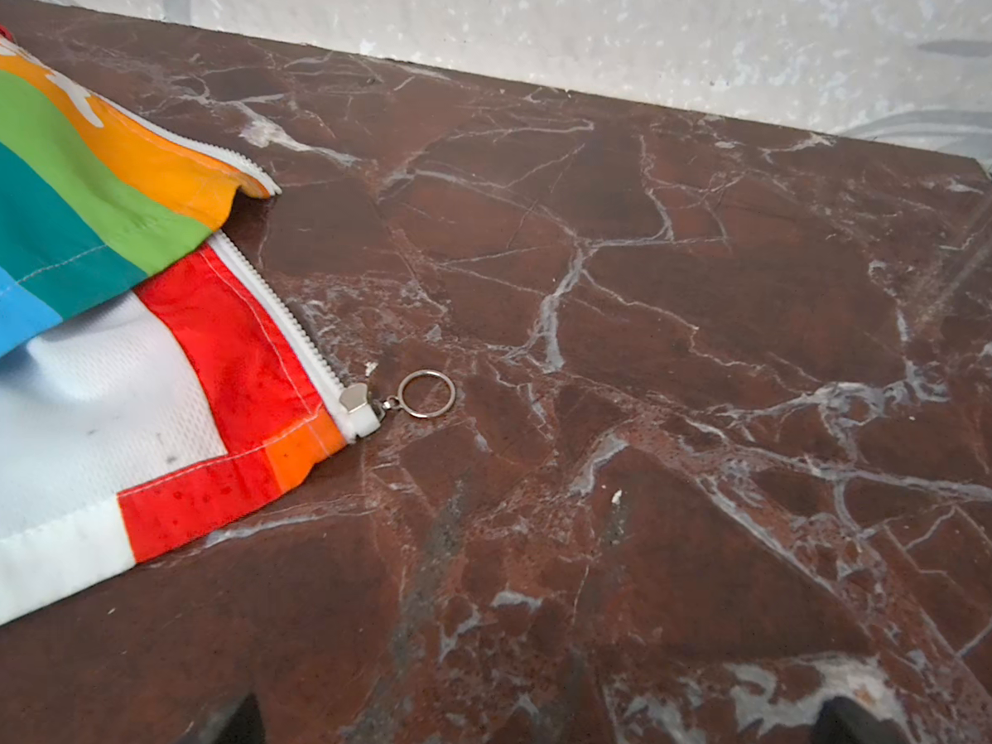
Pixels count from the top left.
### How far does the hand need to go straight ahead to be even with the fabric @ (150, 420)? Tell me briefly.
For the fingertips to be even with the fabric @ (150, 420), the arm must advance 3.9 inches.

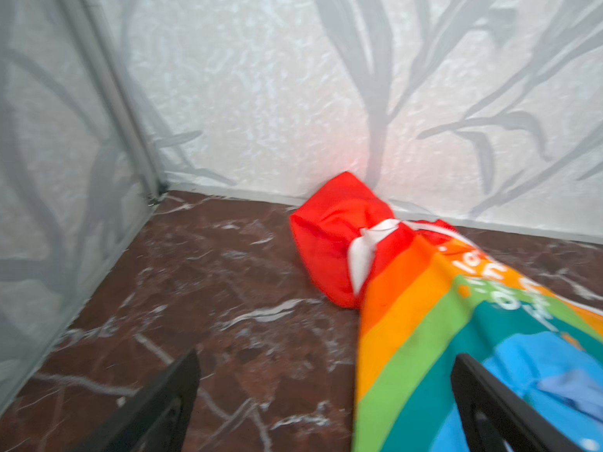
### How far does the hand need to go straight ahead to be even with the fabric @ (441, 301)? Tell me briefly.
For the fingertips to be even with the fabric @ (441, 301), the arm must advance 7.3 inches.

